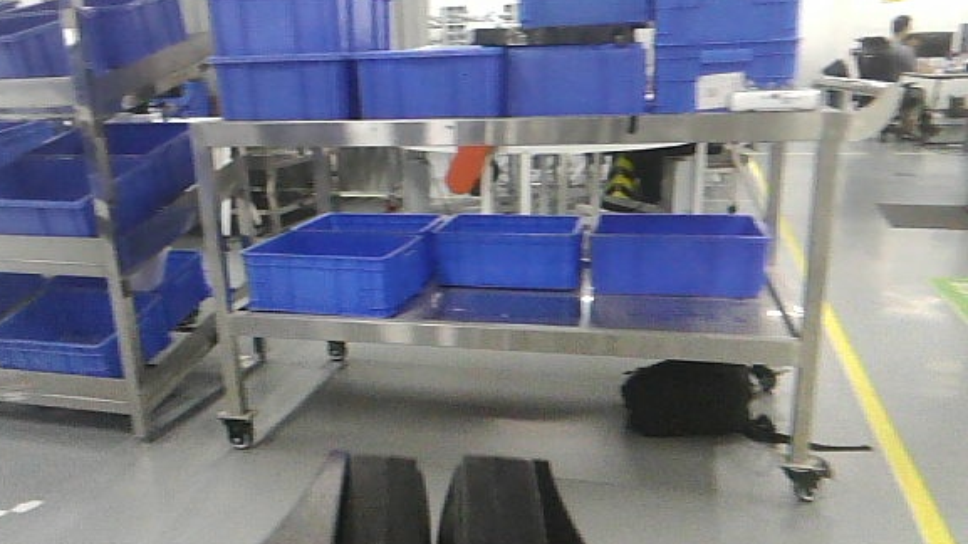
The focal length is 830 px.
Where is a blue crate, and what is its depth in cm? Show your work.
Pixel: (645, 254)
Opposite edges: (593, 256), (765, 256)
Size in the image = 765 − 593 = 172 px
Real size ≈ 42.2 cm
Distance = focal length × real size / size in the image = 830 × 42.2 / 172 = 203.6 cm
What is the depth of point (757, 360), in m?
1.828
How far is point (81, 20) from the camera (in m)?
1.923
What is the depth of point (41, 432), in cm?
233.0
